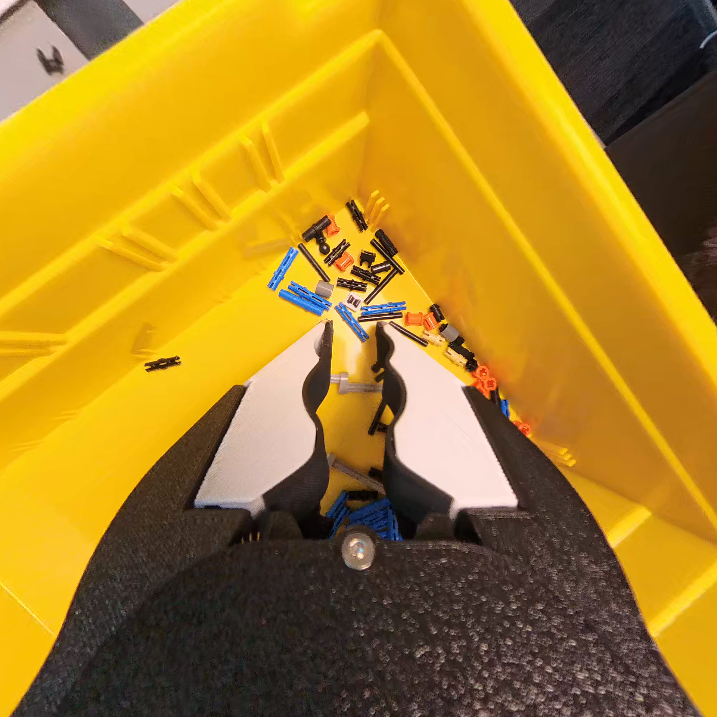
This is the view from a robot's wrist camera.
**Question:** The point at [685, 57] is how far from the camera?
**Answer:** Estimated at 85.4 centimetres.

**Question:** i need the depth for the point at [226, 298]
**Answer:** Maybe 15.1 centimetres.

**Question:** Along the viewing direction, how far away is the point at [506, 189]?
**Answer:** 8.3 centimetres, roughly.

**Question:** What's the distance between the point at [127, 350] and the point at [312, 493]?
**Answer:** About 11.5 centimetres apart.

**Question:** Please report the distance between the lens and the point at [546, 208].
**Answer:** I'd say 7.7 centimetres.

